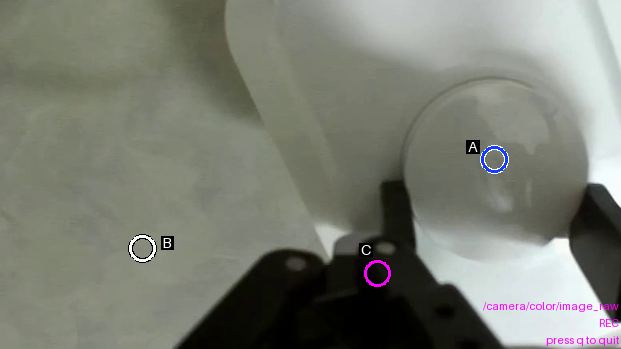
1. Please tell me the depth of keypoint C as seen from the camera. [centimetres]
11 centimetres.
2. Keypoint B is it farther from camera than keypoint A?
Yep.
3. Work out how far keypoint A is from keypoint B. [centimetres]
31 centimetres.
